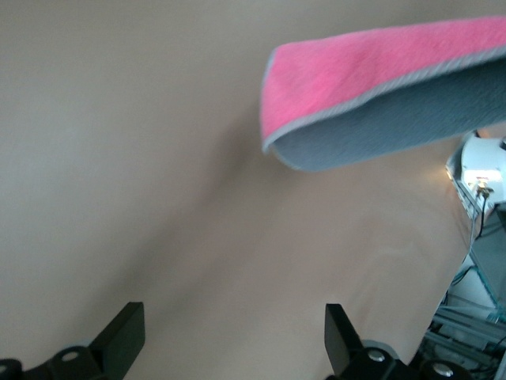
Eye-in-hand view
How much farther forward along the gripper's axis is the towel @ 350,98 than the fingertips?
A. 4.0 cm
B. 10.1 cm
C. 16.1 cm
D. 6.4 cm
B. 10.1 cm
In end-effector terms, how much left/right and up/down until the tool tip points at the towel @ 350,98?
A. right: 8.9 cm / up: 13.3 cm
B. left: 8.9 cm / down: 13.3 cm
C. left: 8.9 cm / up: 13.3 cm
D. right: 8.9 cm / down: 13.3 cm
A. right: 8.9 cm / up: 13.3 cm
